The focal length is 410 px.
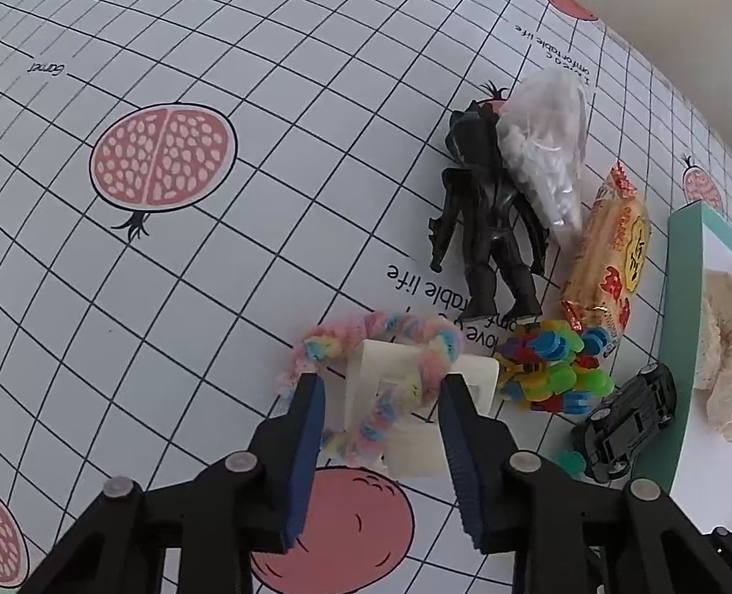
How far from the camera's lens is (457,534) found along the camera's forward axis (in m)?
0.155

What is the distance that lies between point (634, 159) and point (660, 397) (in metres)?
0.165

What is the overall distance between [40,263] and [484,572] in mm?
245

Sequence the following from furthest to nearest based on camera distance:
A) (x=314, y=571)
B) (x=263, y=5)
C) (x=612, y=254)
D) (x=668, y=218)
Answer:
(x=668, y=218) > (x=263, y=5) > (x=612, y=254) > (x=314, y=571)

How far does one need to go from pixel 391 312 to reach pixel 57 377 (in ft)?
0.480

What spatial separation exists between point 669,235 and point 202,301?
0.921ft

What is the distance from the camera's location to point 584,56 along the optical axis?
244mm

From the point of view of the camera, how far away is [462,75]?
0.681 feet

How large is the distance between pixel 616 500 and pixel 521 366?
0.296 feet

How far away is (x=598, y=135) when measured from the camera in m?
0.225

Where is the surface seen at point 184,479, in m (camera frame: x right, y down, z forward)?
(-0.071, 0.072, 0.138)

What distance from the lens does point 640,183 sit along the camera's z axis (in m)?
0.225

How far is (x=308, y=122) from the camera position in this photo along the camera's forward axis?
18.0cm

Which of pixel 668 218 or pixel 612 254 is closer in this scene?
pixel 612 254

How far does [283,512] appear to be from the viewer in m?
0.067

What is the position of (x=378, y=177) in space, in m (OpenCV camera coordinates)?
(0.005, -0.054, 0.181)

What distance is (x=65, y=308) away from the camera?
0.139 meters

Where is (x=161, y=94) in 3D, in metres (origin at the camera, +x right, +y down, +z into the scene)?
(-0.103, -0.099, 0.167)

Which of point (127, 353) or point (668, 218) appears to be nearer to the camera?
point (127, 353)

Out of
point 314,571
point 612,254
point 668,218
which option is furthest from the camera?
point 668,218

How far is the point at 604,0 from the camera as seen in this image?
0.282m

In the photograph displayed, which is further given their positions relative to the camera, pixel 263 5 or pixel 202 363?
pixel 263 5

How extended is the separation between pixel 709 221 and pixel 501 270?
190 mm
